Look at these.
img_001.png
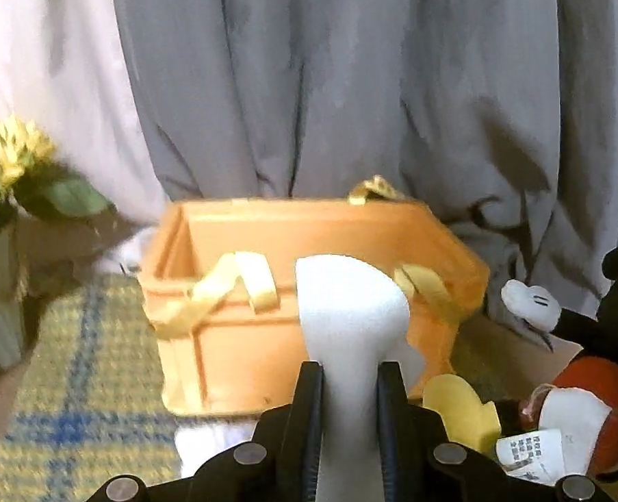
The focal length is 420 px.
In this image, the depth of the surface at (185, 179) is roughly 52.5 centimeters.
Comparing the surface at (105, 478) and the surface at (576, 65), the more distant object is the surface at (576, 65).
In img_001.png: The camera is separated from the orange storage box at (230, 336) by 33.5 centimeters.
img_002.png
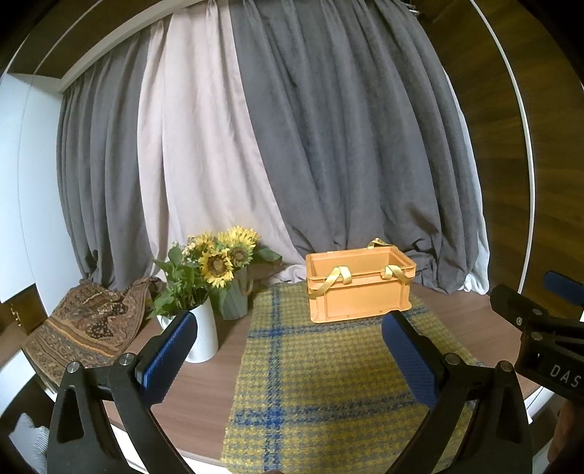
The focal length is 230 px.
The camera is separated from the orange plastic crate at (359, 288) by 54.7 centimeters.
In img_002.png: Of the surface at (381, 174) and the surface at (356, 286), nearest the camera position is the surface at (356, 286).
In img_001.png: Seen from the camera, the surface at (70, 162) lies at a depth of 45.7 centimeters.
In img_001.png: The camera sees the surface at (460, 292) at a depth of 33.4 centimeters.
